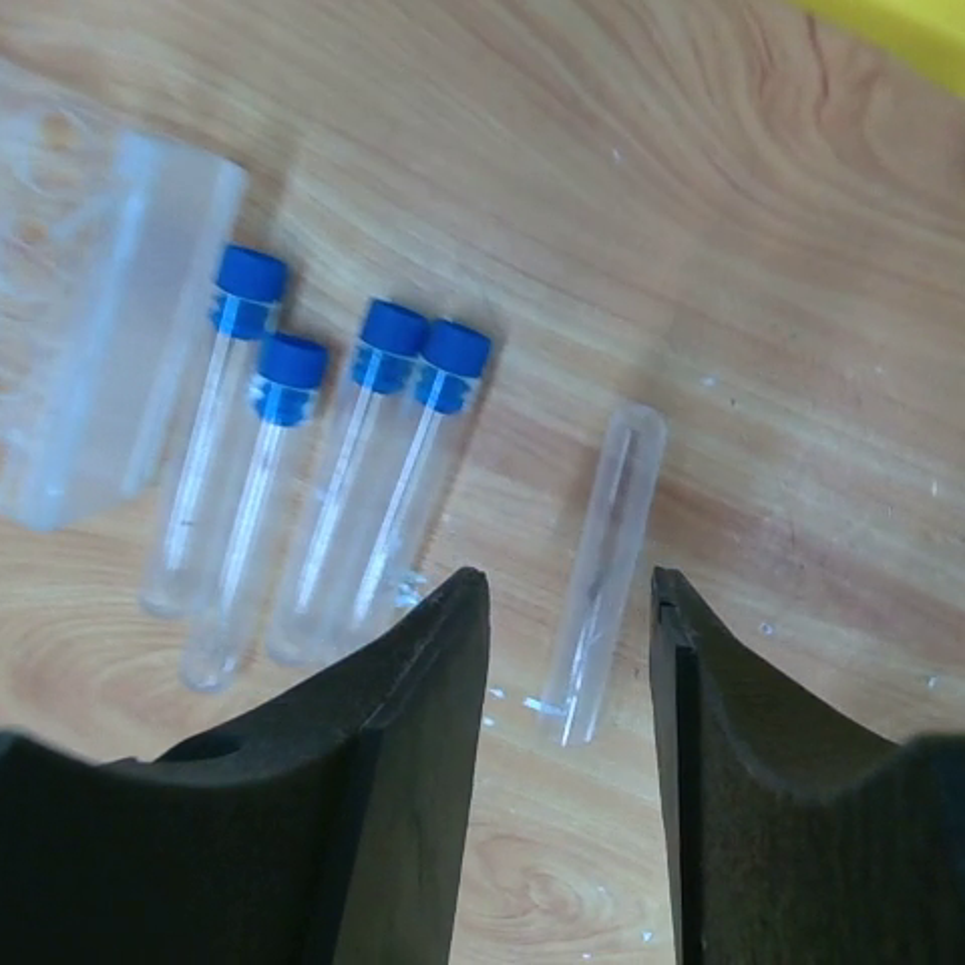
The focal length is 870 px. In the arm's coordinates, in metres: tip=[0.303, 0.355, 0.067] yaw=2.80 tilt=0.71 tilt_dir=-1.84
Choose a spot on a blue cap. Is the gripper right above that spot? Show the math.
Blue cap: pixel (252, 272)
Going straight down, the gripper lands at: (588, 536)
Error right in the image ≈ -0.066 m
Error up in the image ≈ 0.055 m
Image right, in the arm's axes = (cos(yaw), sin(yaw)) = (cos(2.80), sin(2.80)) = (-0.942, 0.335)
Image up, in the arm's axes = (-sin(yaw), cos(yaw)) = (-0.335, -0.942)
Move = error right * image right + error up * image up = -0.066 * (-0.942, 0.335) + 0.055 * (-0.335, -0.942) = (0.044, -0.074) m
Goal = tip + move = (0.303, 0.355) + (0.044, -0.074) = (0.347, 0.281) m
Distance to move = sqrt(0.044^2 + (-0.074)^2) = 0.086 m
Lined up (within 0.02 m)? 0.086 >= 0.02, so no
